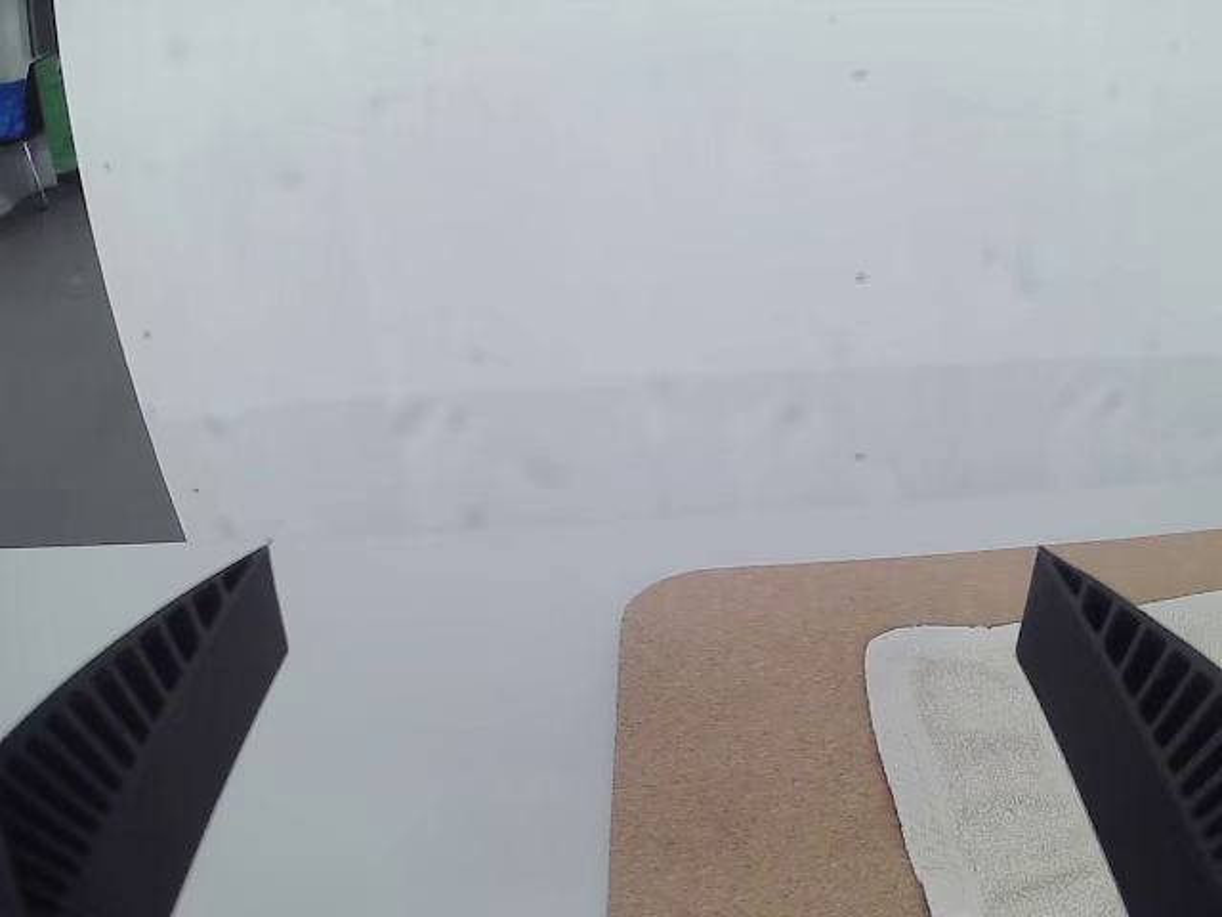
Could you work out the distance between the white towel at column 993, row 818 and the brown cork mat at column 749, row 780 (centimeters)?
9.0
